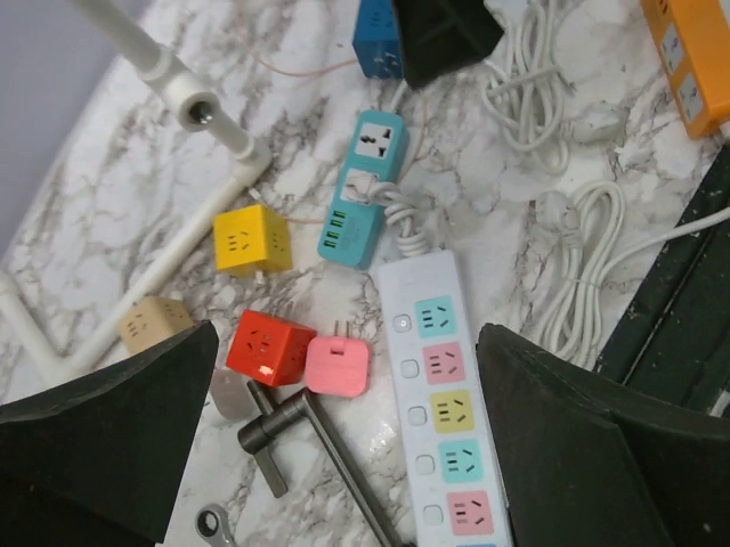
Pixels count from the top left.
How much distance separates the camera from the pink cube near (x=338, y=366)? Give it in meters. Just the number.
0.441
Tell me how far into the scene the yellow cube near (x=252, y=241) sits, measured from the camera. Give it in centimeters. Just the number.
44.3
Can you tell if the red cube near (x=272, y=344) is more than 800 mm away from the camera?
No.
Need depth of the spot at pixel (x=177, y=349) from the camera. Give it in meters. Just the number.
0.120
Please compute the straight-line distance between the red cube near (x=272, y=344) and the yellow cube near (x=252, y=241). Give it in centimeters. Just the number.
10.5
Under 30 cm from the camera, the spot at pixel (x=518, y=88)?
No.
